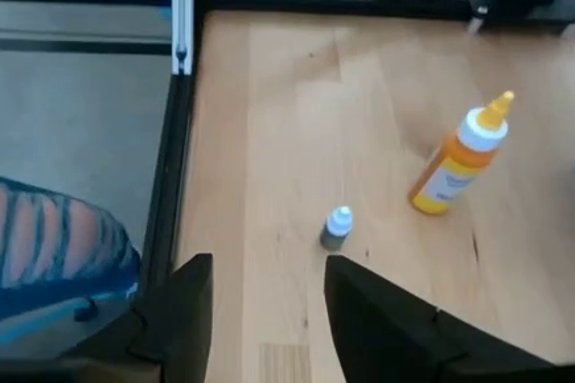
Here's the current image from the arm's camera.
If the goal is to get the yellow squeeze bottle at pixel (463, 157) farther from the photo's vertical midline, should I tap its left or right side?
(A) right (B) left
B
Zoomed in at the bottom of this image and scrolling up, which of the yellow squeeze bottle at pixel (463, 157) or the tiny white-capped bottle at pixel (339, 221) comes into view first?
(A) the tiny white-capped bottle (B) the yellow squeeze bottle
A
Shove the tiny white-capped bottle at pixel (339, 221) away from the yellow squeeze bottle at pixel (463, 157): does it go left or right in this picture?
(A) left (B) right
A
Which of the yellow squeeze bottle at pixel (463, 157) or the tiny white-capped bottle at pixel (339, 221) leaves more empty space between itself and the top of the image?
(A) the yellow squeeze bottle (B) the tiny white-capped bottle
B
